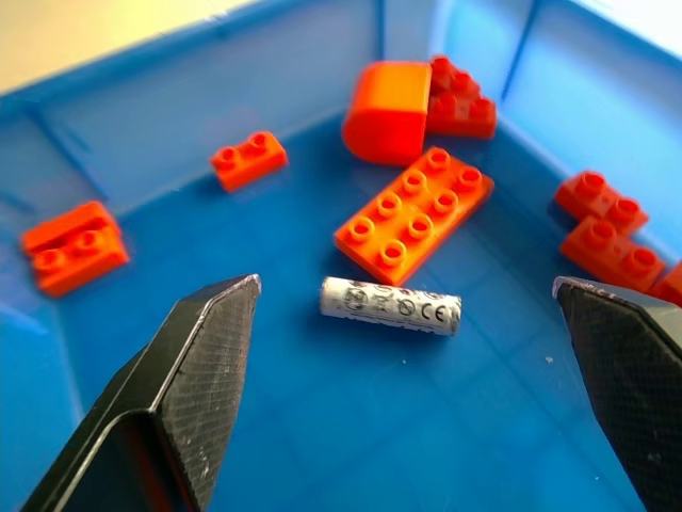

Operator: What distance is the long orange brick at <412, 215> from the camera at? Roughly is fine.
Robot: 177 millimetres.
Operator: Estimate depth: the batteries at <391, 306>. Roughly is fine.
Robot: 152 millimetres.
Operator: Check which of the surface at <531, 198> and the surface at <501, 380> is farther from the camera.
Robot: The surface at <531, 198>.
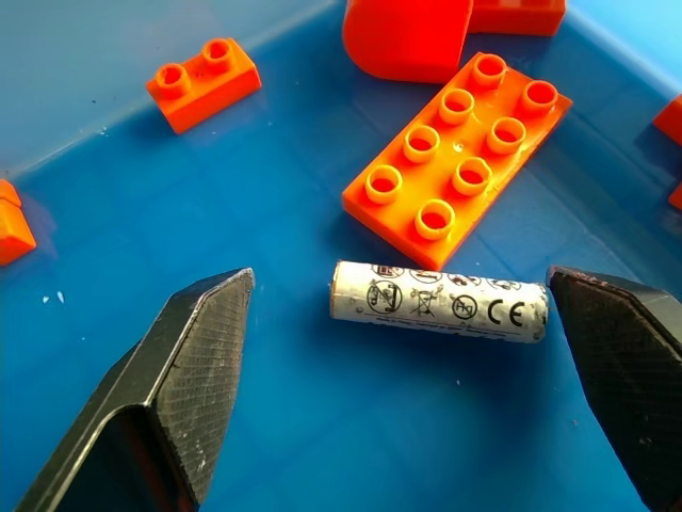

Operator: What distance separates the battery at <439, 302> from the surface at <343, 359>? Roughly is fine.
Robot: 28 millimetres.
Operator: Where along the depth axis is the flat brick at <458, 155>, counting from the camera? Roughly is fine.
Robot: 114 millimetres.
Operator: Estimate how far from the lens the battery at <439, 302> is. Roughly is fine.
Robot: 94 millimetres.
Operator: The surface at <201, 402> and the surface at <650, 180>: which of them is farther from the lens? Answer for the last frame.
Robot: The surface at <650, 180>.
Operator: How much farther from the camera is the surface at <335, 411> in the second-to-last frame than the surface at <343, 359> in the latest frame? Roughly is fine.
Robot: 43 millimetres.
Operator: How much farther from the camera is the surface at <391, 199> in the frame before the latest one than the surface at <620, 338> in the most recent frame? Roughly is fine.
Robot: 107 millimetres.
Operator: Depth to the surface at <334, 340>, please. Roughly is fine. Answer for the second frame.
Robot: 106 millimetres.
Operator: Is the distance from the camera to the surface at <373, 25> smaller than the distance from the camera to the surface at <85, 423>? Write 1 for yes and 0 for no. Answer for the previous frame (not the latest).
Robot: 0
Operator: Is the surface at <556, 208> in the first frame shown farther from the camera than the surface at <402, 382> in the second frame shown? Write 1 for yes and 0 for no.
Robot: 1
